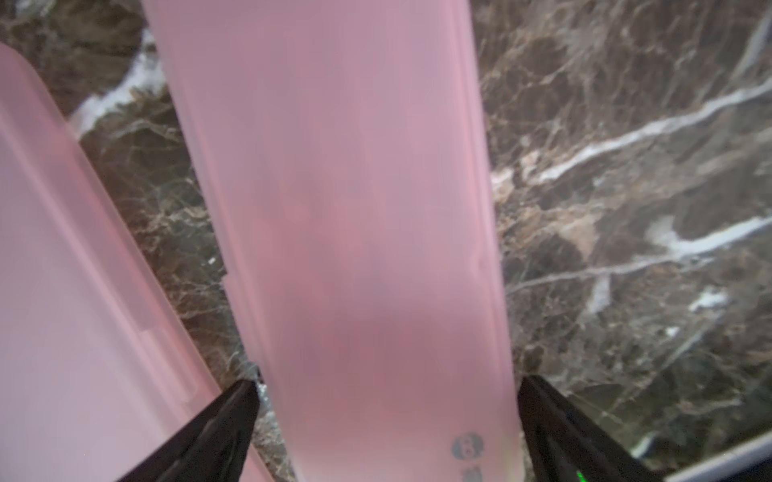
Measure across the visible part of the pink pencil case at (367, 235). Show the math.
Real span ~ 9.4 cm
Edges: (222, 253), (493, 220)
Span in pixels = sqrt((493 - 222)**2 + (253 - 220)**2) = 273 px
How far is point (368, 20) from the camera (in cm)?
8.1
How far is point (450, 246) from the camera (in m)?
0.094
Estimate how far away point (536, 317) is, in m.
0.100
